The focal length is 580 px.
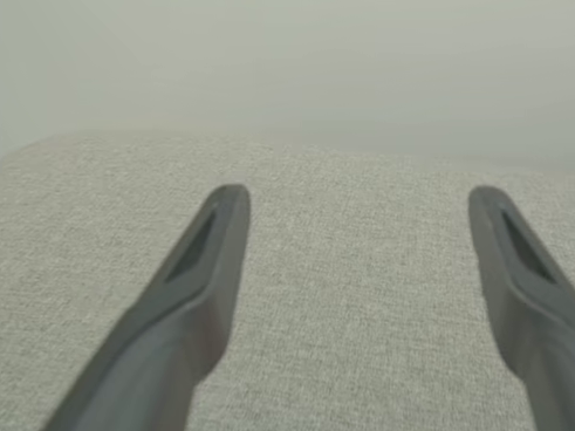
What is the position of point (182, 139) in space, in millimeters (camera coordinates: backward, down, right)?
(-468, -61, -80)

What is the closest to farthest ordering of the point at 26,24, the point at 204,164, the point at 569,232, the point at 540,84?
the point at 569,232 < the point at 204,164 < the point at 540,84 < the point at 26,24

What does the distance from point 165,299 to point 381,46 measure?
0.652m

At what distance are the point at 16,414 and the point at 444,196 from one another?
259 millimetres

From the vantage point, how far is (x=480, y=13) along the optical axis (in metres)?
0.623

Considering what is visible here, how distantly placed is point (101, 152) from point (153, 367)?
40.7 cm

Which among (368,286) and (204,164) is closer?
(368,286)

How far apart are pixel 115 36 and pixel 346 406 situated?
2.268 feet

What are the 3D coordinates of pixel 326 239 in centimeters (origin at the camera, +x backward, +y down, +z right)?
(-33.0, 1.3, 2.3)

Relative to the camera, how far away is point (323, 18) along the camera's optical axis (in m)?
0.686

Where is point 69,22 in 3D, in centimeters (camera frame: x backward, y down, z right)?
(-80.7, -26.2, -28.9)

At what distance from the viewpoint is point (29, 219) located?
0.370 m

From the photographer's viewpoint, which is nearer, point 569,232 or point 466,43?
point 569,232

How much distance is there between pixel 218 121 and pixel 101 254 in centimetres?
50.0

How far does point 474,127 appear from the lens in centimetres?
69.8

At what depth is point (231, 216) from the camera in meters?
0.094

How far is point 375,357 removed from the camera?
0.831 feet

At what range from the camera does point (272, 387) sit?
0.804ft

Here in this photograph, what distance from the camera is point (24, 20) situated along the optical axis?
0.830m

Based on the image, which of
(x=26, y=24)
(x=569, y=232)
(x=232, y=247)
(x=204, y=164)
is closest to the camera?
(x=232, y=247)

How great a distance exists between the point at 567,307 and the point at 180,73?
0.769 metres

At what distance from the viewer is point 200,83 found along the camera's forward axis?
791mm

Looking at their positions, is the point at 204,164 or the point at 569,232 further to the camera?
the point at 204,164
